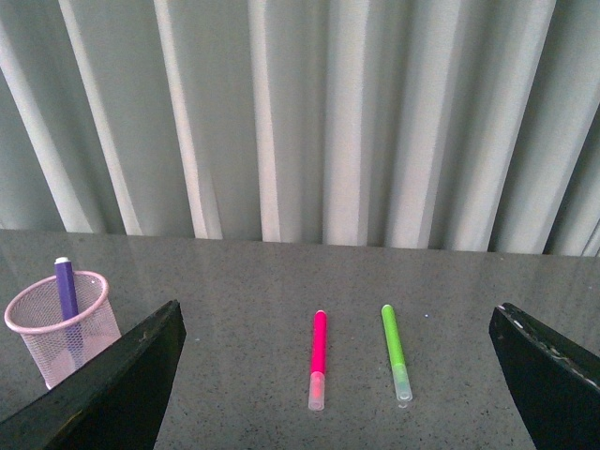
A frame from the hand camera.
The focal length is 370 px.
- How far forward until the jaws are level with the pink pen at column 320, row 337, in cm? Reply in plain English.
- Estimated 24.4 cm.
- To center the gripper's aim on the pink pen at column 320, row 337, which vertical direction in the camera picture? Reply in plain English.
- Down, in the camera frame.
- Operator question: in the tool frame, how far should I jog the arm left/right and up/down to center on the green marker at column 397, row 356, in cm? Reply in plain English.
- The gripper should go 9.9 cm right and 26.2 cm down.
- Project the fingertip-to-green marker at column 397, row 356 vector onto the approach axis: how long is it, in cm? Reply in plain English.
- The green marker at column 397, row 356: 21.4 cm.
